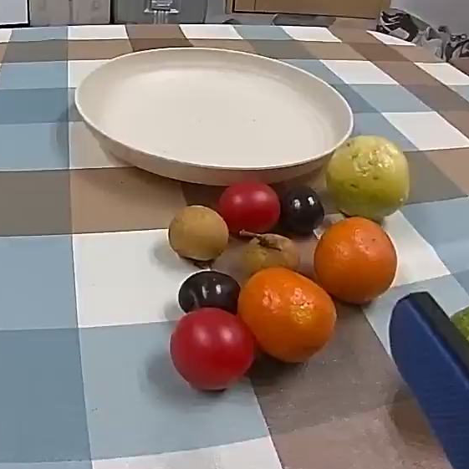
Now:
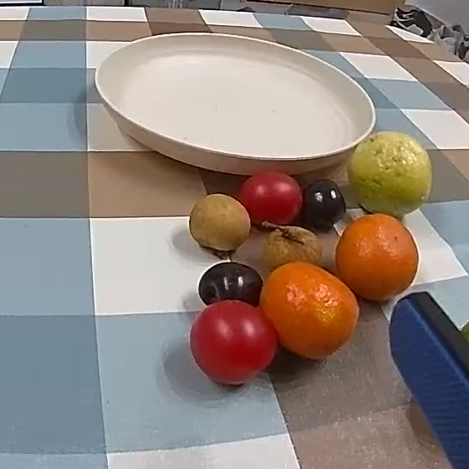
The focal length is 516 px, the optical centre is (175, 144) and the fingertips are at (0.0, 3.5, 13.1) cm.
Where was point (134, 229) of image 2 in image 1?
[115, 243]
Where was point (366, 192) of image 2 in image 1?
[344, 197]
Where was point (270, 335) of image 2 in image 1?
[248, 341]
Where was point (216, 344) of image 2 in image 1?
[195, 351]
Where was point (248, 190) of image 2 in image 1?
[226, 200]
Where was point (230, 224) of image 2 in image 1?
[208, 234]
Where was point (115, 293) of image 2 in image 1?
[98, 306]
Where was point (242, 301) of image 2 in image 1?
[220, 308]
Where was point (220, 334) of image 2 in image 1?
[198, 341]
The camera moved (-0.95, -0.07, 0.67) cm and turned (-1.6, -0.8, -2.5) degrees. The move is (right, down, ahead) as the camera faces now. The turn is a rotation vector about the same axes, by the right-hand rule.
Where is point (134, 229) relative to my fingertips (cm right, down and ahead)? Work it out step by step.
Match in image 1: (115, 243)
Lens distortion: small
Without the rotation = (115, 243) rotated by (1.6, 0.8, 2.5) degrees = (119, 225)
Shift in x = 119 - 134 = -15 px
Pixels from centre = 119 - 175 = -56 px
Depth = (focal length * move right - pixels from centre * move ahead) / shift = (516 * (-0.95) - (-56) * 0.67) / (-15) = (-490.2 - (-37.52)) / (-15) = -452.68 / (-15) = 30.2 cm
Right of the camera = (x - centre x) * depth / focal length = (134 - 175) * 30.2 / 516 = -2.4 cm
Down from the camera = (y - centre y) * depth / focal length = (229 - 144) * 30.2 / 516 = 5.0 cm
Offset = (right, down, depth) - fingertips = (-2.4, 5.0, 30.2) - (0.0, 3.5, 13.1) = (-2.4, 1.5, 17.1) cm
Is that point where the fingertips would close? no
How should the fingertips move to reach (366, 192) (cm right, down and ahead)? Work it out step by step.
Match in image 1: (344, 197)
Lens distortion: too large to triangulate
Depth ~ 31.7 cm
Right of the camera ~ 12.4 cm
Down from the camera ~ 3.1 cm
Offset = (right, down, depth) - fingertips = (12.4, 3.1, 31.7) - (0.0, 3.5, 13.1) = (12.4, -0.4, 18.6) cm
Is that point where the fingertips would close? no
